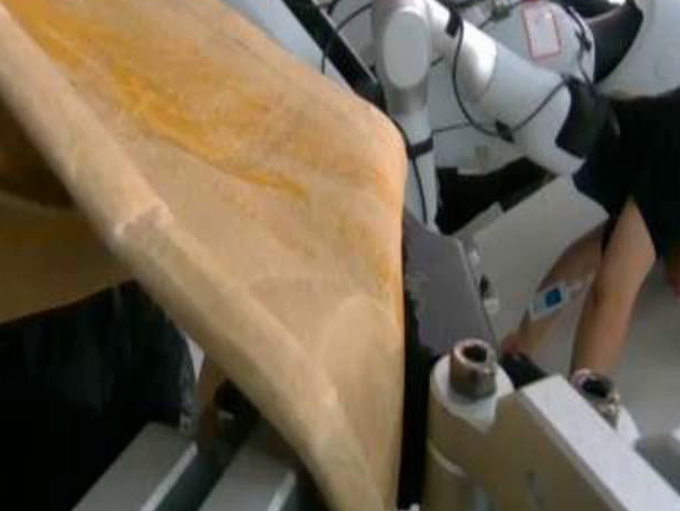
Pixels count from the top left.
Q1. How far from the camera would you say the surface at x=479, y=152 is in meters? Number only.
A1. 1.078

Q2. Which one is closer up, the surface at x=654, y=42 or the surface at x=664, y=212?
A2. surface at x=654, y=42

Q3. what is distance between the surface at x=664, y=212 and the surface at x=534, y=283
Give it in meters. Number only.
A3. 0.575

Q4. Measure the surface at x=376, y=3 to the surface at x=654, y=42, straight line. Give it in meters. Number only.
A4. 0.561

